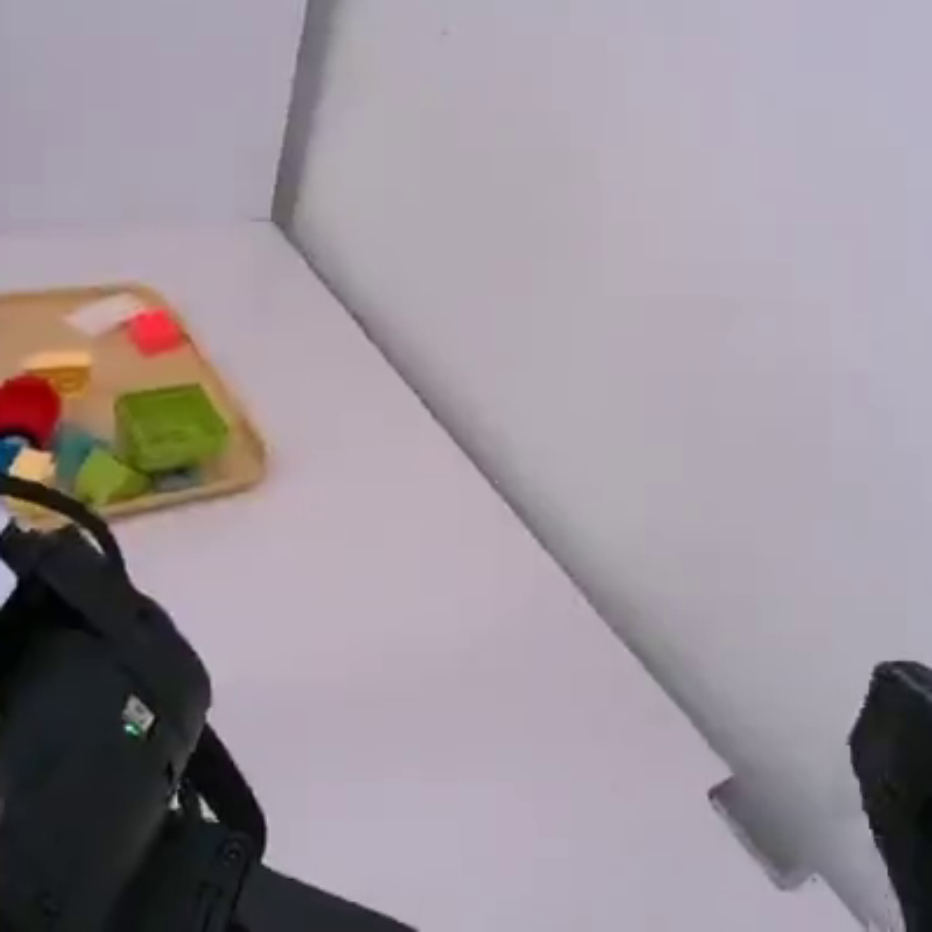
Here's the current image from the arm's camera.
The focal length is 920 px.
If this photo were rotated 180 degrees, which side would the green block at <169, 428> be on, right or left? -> Right.
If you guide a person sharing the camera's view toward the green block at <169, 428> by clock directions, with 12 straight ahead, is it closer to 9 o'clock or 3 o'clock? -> 9 o'clock.
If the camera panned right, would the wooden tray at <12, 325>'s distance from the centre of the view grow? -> Yes.
